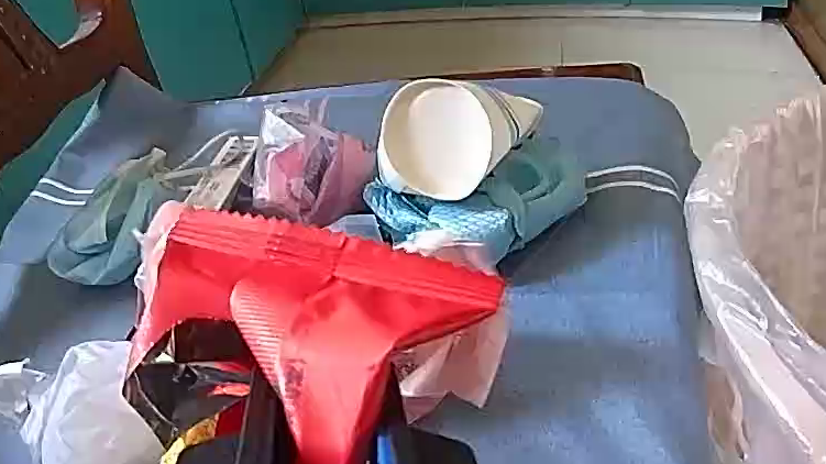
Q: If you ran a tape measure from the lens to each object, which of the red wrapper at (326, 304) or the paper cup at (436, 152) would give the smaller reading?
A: The red wrapper.
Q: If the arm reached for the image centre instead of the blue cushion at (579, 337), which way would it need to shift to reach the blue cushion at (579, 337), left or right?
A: Right.
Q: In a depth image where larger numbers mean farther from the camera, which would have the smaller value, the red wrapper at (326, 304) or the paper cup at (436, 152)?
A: The red wrapper.
